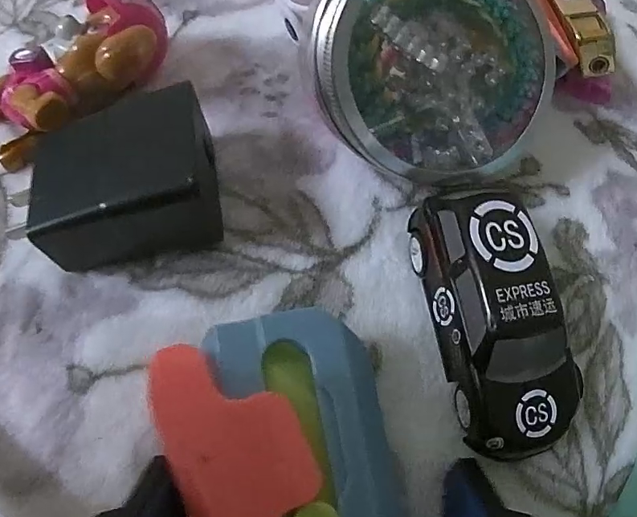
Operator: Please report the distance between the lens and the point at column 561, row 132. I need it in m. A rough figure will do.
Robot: approx. 0.16 m
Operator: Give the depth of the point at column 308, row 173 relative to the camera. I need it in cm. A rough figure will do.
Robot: approx. 15 cm
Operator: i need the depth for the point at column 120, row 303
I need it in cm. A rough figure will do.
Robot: approx. 13 cm
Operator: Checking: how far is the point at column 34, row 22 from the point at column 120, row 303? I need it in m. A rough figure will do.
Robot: approx. 0.16 m
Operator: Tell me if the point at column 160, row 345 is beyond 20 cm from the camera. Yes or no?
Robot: no
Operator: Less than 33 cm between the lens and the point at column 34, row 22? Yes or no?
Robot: yes
